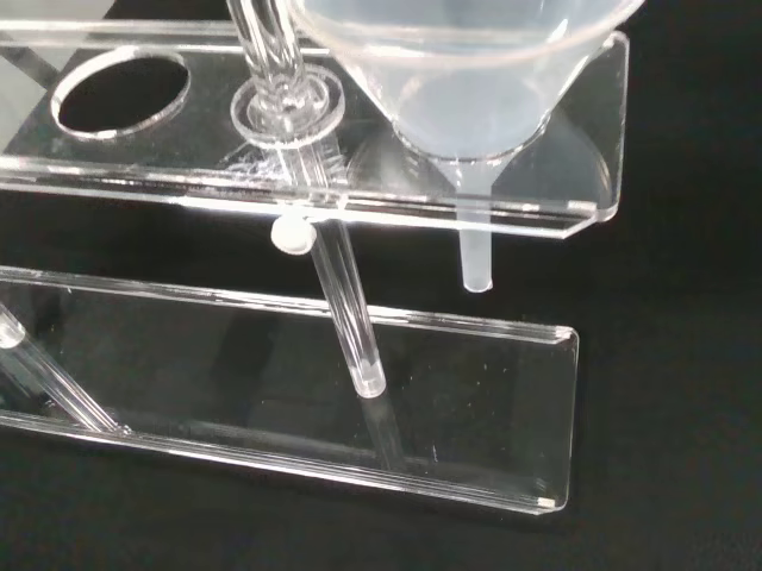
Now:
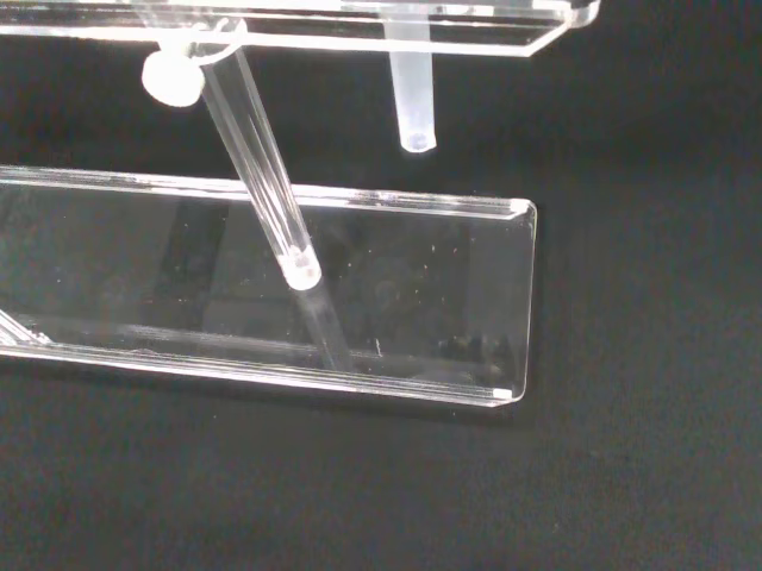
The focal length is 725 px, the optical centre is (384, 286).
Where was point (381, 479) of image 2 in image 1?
out of view
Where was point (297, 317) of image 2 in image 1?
[362, 422]
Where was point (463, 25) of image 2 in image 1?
[516, 216]
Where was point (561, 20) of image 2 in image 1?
[588, 216]
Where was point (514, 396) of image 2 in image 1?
[557, 506]
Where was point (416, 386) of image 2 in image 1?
[467, 490]
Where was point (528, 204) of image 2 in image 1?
[571, 331]
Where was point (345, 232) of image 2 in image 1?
[408, 348]
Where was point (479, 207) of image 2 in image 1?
[527, 332]
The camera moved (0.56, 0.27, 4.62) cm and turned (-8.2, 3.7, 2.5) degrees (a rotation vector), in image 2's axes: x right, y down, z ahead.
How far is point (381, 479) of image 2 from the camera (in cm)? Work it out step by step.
Match in image 1: out of view, so can't triangulate
Estimated depth: about 27.4 cm
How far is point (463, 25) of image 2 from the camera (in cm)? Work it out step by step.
Match in image 1: (516, 216)
Lens distortion: small
With the camera's turn undone = (516, 216) rotated by (8.2, -3.7, -2.5) degrees = (465, 105)
Parallax in y = 105 - 25 = 80 px
Pixels from centre = 105 - 286 = -181 px
Depth = (focal length * move down - pixels from centre * move ahead) / parallax = (725 * 0.27 - (-181) * 4.62) / 80 = (195.75 - (-836.22)) / 80 = 1031.97 / 80 = 12.9 cm
